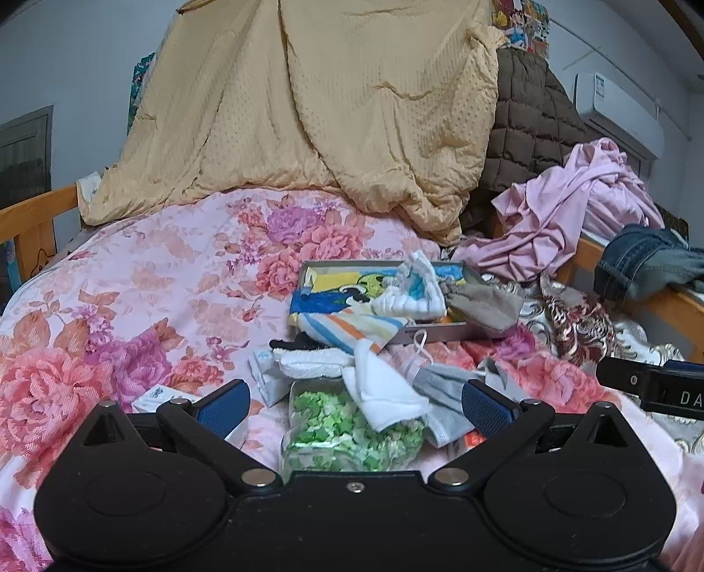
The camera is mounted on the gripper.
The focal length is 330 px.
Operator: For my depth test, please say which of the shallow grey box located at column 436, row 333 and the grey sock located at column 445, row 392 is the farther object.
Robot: The shallow grey box, I'd say.
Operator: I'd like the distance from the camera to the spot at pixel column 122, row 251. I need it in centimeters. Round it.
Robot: Looks like 44 cm.
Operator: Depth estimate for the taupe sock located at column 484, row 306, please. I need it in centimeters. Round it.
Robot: About 48 cm from the camera.
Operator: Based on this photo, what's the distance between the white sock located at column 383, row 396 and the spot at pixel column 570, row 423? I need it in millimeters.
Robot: About 204 mm.
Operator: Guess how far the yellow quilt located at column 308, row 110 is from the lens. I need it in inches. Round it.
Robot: Its depth is about 33 in.
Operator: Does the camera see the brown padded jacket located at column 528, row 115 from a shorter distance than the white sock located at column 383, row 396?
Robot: no
